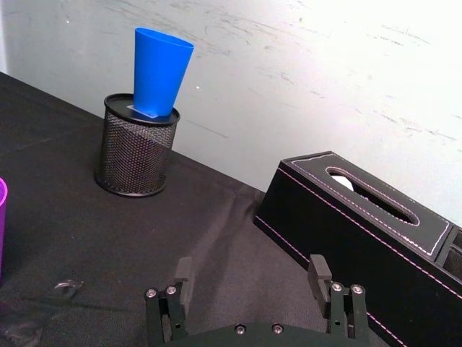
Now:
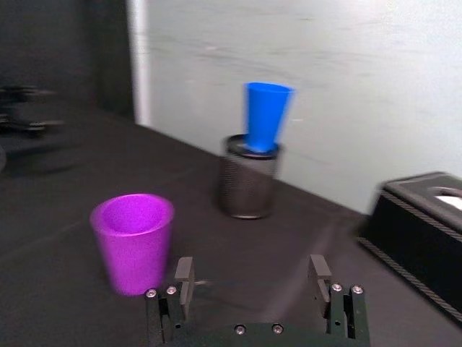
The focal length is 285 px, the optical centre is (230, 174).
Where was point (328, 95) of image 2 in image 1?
[230, 63]
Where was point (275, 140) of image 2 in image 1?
[174, 105]
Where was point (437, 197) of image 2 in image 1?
[331, 177]
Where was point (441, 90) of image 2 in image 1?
[331, 74]
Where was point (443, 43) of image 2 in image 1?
[337, 28]
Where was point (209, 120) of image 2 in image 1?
[93, 75]
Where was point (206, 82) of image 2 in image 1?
[90, 27]
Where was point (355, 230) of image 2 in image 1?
[253, 209]
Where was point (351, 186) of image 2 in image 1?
[247, 160]
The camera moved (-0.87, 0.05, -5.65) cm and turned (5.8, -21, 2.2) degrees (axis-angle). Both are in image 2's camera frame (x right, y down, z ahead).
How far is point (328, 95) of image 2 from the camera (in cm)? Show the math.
In image 1: (230, 63)
Lens distortion: small
Corrected for the turn = (230, 63) rotated by (-5.8, 21, -2.2) degrees = (333, 87)
Disparity in y = 87 - 95 = -8 px, too small to triangulate
Estimated depth ≈ 67.5 cm
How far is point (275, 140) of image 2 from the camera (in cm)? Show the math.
In image 1: (174, 105)
Lens distortion: small
Corrected for the turn = (174, 105) rotated by (-5.8, 21, -2.2) degrees = (278, 136)
Disparity in y = 136 - 140 = -4 px, too small to triangulate
Estimated depth ≈ 39.2 cm
